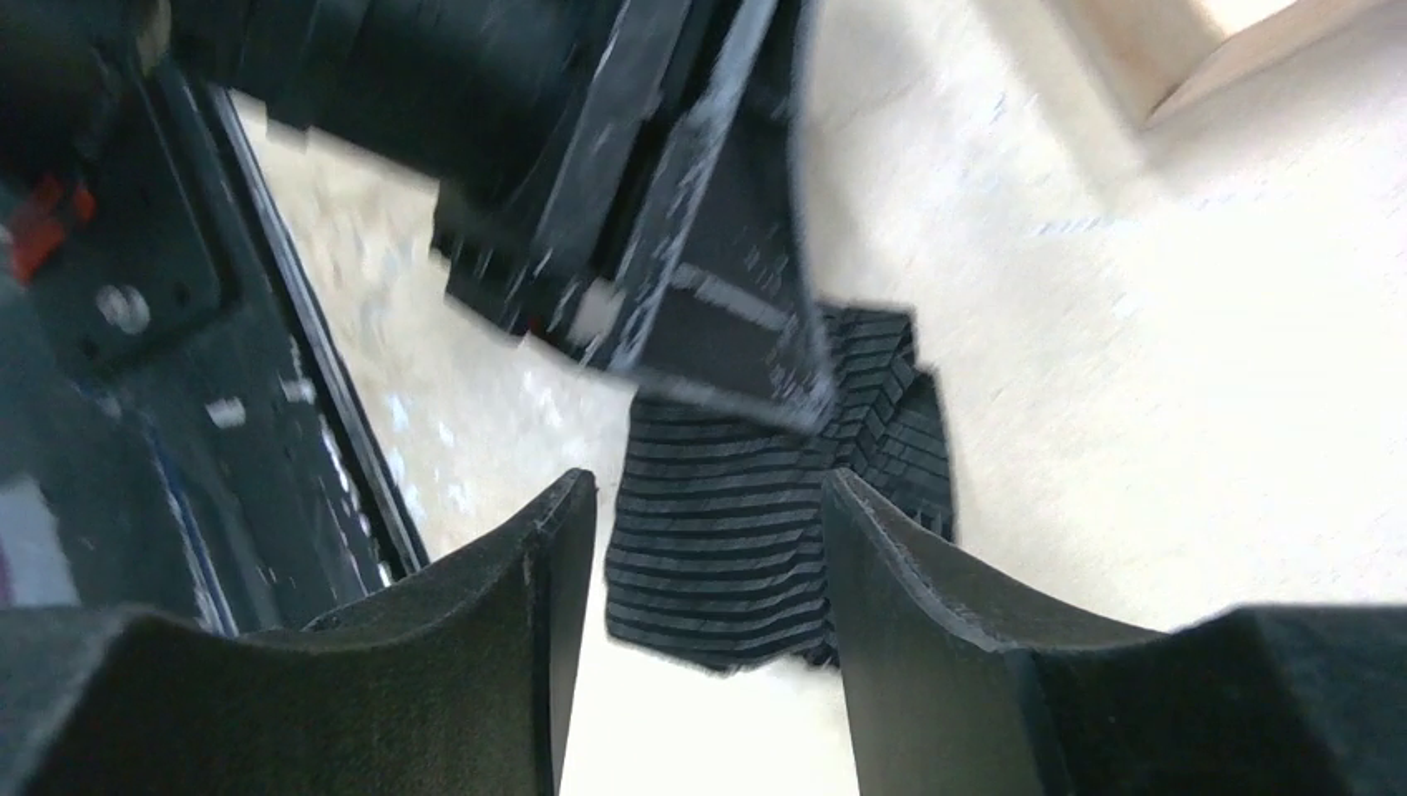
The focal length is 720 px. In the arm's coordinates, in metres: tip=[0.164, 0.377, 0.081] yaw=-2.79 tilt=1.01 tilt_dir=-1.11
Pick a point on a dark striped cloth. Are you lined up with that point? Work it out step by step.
Dark striped cloth: pixel (715, 556)
Going straight down, the gripper lands at: (741, 484)
Error right in the image ≈ -0.007 m
Error up in the image ≈ -0.020 m
Image right, in the arm's axes = (cos(yaw), sin(yaw)) = (cos(-2.79), sin(-2.79)) = (-0.939, -0.344)
Image up, in the arm's axes = (-sin(yaw), cos(yaw)) = (0.344, -0.939)
Move = error right * image right + error up * image up = -0.007 * (-0.939, -0.344) + (-0.020) * (0.344, -0.939) = (0.000, 0.021) m
Target = tip + move = (0.164, 0.377) + (0.000, 0.021) = (0.164, 0.398) m
Distance to move = sqrt(0.000^2 + 0.021^2) = 0.021 m
Lined up (within 0.02 m)? 0.021 >= 0.02, so no
